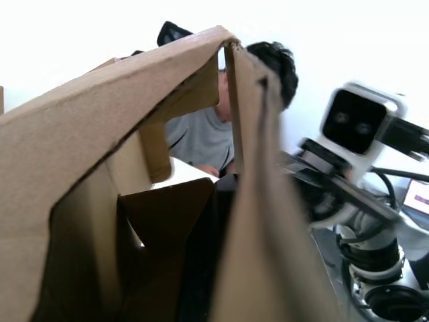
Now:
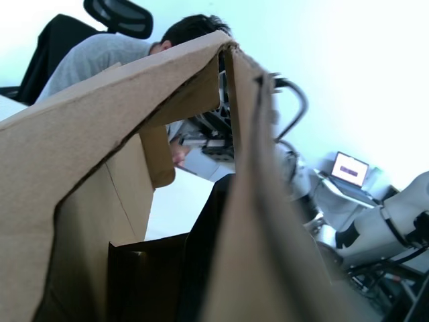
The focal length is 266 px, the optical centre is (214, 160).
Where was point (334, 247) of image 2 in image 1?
[417, 289]
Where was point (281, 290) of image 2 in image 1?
on the gripper
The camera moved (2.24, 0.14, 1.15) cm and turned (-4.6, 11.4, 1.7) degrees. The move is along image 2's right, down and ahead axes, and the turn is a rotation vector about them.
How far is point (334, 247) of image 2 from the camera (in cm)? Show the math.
In image 1: (417, 289)
Lens distortion: small
With the camera's turn undone = (417, 289) rotated by (4.6, -11.4, -1.7) degrees = (342, 246)
Shift in x = 342 - 334 = 8 px, too small to triangulate
Depth ~ 38.3 cm
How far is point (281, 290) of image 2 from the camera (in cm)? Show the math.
In image 1: it moves with the camera, so can't triangulate
Depth ~ 5.5 cm
